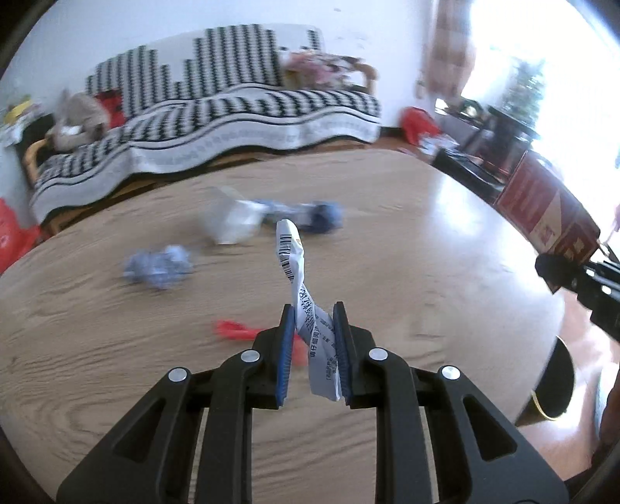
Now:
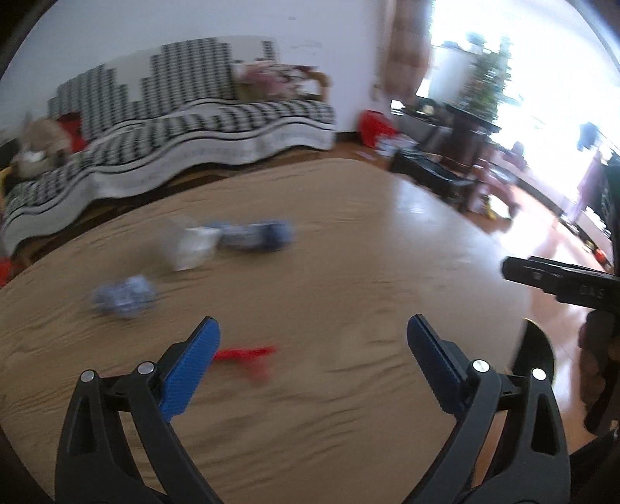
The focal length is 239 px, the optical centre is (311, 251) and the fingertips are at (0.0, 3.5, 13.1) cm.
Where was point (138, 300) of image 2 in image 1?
[173, 271]
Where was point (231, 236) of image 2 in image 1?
[279, 213]
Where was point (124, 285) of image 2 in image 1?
[161, 254]
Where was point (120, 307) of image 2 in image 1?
[153, 276]
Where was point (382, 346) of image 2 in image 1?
[427, 339]
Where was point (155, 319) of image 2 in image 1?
[189, 292]
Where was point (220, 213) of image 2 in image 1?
[264, 193]
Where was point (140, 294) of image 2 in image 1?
[176, 264]
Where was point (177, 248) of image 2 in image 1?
[223, 220]
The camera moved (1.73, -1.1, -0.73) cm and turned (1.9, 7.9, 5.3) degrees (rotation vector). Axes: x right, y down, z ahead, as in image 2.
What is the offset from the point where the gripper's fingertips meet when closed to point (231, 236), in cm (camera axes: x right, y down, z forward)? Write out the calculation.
In image 1: (279, 213)
Lens distortion: too large to triangulate
Estimated depth ≈ 27.4 cm
Right of the camera ≈ -9.6 cm
Down from the camera ≈ -1.8 cm
Offset = (right, down, depth) - fingertips = (-9.6, -1.8, 27.4) - (0.0, 3.5, 13.1) = (-9.6, -5.3, 14.3) cm
Between the fingers? no
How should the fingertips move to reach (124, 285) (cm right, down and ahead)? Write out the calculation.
In image 1: (161, 254)
Lens distortion: too large to triangulate
Estimated depth ≈ 18.9 cm
Right of the camera ≈ -19.4 cm
Down from the camera ≈ 3.5 cm
Offset = (right, down, depth) - fingertips = (-19.4, 3.5, 18.9) - (0.0, 3.5, 13.1) = (-19.4, 0.0, 5.8) cm
Between the fingers? no
